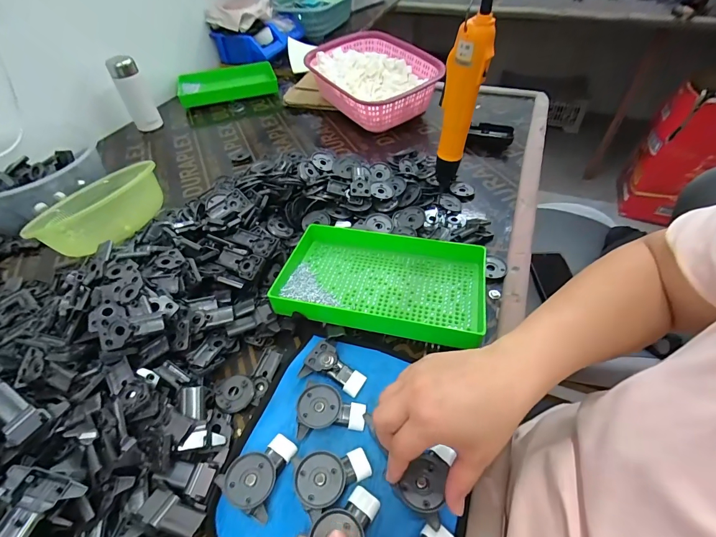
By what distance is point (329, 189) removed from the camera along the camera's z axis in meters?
0.57

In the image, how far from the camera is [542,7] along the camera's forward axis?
1.35m

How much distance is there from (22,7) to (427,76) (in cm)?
134.2

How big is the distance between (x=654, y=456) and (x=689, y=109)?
1651 millimetres

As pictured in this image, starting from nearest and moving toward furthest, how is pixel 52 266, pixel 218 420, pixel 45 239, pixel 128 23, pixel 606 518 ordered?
pixel 606 518 < pixel 218 420 < pixel 45 239 < pixel 52 266 < pixel 128 23

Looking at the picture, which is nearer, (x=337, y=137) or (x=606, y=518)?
(x=606, y=518)

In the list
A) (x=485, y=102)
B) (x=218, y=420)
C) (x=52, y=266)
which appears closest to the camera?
(x=218, y=420)

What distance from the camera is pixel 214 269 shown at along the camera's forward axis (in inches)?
17.55

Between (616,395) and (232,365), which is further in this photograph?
(232,365)

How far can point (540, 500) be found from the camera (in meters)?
0.28

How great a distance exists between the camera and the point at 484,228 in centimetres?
53.3

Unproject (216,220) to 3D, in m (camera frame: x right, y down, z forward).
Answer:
(-0.194, -0.066, 0.492)

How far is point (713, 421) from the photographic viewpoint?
0.19 meters

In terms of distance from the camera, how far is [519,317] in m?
0.43

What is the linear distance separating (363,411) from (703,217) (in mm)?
336

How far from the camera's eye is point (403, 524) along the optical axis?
299 mm

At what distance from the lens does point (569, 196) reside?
1736 mm

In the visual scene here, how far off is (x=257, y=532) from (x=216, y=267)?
283 millimetres

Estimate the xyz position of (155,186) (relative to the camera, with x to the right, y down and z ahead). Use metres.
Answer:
(-0.313, -0.126, 0.554)

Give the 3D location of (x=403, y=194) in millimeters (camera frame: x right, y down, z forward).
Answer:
(74, -120, 581)

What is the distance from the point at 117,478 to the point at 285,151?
0.61 m

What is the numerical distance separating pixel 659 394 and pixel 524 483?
0.451ft

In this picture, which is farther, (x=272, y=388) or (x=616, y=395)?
(x=272, y=388)
